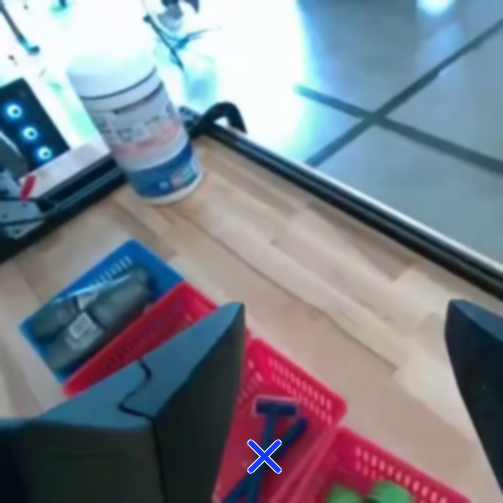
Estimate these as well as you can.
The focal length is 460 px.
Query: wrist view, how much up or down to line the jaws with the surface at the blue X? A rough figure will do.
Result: down: 25 cm
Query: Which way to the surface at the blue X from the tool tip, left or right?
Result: left
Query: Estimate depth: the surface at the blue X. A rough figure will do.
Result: 39 cm
